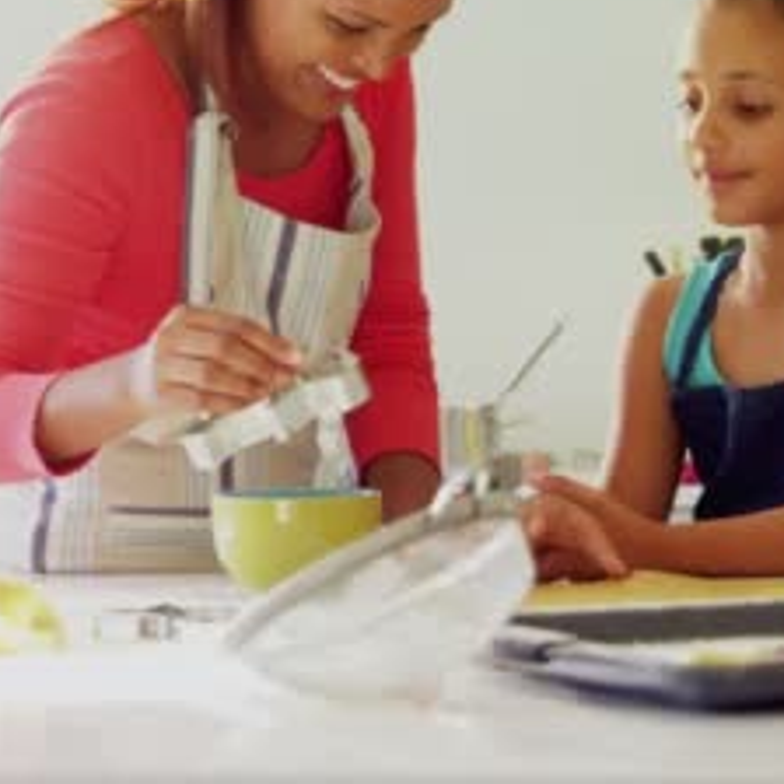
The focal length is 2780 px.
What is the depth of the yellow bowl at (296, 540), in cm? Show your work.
Opposite edges: (211, 530), (382, 523)
Actual span ~ 10.0 cm
Span in pixels = sqrt((382 - 211)**2 + (530 - 523)**2) = 171 px
Distance from the camera = focal length * actual span / span in pixels = 2780 * 10.0 / 171 = 162.6 cm
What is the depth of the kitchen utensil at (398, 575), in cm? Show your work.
Opposite edges: (243, 664), (523, 500)
Actual span ~ 14.4 cm
Span in pixels = sqrt((523 - 243)**2 + (664 - 500)**2) = 324 px
Distance from the camera = focal length * actual span / span in pixels = 2780 * 14.4 / 324 = 123.6 cm
